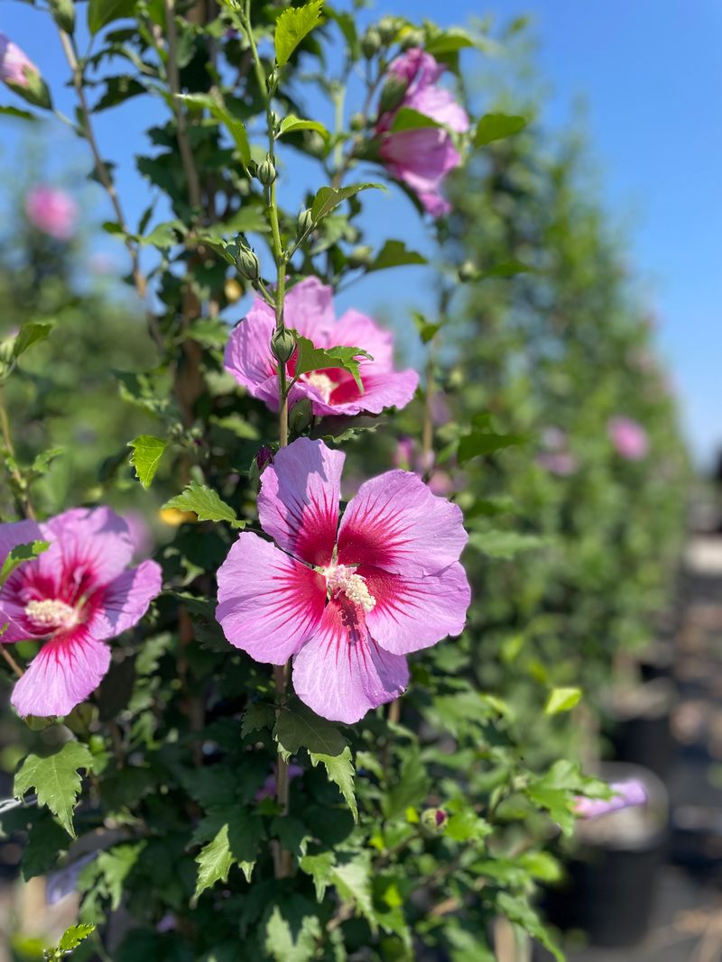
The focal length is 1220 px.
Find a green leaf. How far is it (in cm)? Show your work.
Pixel: (55, 779)
Edge pixels: (47, 806), (68, 742)
Size in the image = √((68 − 47)² + (806 − 742)²) = 67 px
True size ≈ 2.8 cm
Depth = focal length × true size / size in the image = 1220 × 2.8 / 67 = 51.0 cm
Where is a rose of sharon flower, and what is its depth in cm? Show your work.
Pixel: (343, 580)
Edge pixels: (337, 720), (345, 457)
Size in the image = √((345 − 337)² + (720 − 457)²) = 263 px
True size ≈ 10.7 cm
Depth = focal length × true size / size in the image = 1220 × 10.7 / 263 = 49.6 cm
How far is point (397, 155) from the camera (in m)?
0.624
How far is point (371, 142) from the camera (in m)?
0.617
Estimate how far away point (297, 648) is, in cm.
48.8
